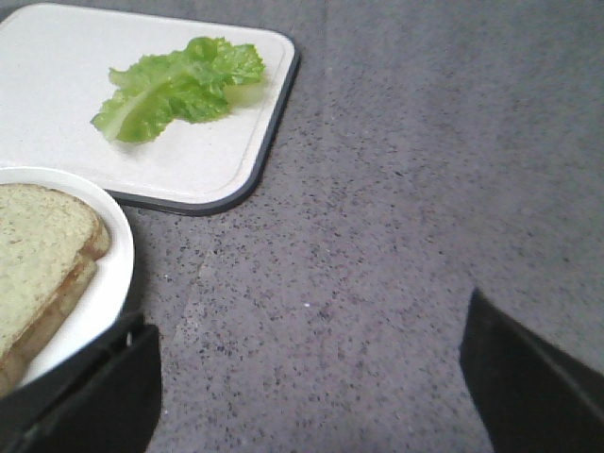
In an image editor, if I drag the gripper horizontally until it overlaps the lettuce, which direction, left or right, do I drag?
left
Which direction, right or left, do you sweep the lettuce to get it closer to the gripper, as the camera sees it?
right
